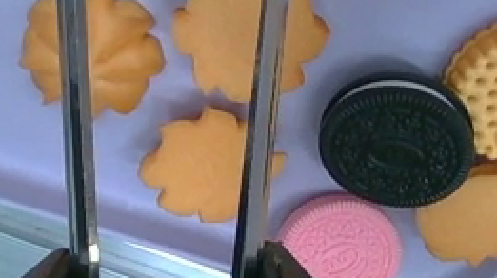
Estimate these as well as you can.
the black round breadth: 1.8 in
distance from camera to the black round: 8.9 in
